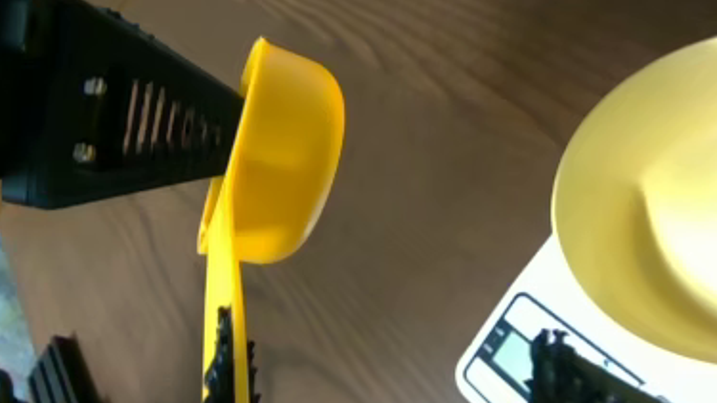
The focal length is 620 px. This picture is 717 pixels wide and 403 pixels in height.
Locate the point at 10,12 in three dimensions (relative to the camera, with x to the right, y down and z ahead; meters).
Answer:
(-0.094, -0.052, 0.155)

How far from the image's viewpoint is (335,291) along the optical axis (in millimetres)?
421

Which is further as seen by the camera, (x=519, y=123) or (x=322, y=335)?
(x=322, y=335)

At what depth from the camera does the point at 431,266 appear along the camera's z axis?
15.15 inches

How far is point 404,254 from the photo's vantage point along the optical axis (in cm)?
39.9

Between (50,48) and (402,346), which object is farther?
(402,346)

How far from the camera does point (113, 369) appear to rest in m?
0.542

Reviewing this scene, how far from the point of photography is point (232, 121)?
200 mm

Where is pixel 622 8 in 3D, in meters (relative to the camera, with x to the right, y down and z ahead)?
(0.144, -0.107, 0.369)

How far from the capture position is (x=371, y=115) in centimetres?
45.6

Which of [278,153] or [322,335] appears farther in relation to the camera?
[322,335]

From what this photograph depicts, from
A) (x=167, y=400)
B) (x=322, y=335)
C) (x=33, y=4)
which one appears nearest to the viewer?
(x=33, y=4)

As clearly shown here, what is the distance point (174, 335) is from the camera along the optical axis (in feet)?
1.660

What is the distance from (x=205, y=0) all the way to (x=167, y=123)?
525 mm

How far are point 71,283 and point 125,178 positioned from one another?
1.710 ft

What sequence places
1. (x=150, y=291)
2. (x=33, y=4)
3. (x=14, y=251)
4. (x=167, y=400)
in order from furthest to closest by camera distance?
1. (x=14, y=251)
2. (x=150, y=291)
3. (x=167, y=400)
4. (x=33, y=4)

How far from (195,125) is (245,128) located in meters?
0.042

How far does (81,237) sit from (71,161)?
1.752ft

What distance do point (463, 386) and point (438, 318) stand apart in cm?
4.8

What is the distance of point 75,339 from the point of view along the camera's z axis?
599mm

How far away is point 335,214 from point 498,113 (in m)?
0.129

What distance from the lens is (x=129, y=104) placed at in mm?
188

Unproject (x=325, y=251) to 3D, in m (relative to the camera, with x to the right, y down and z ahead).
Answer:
(-0.024, 0.035, 0.438)
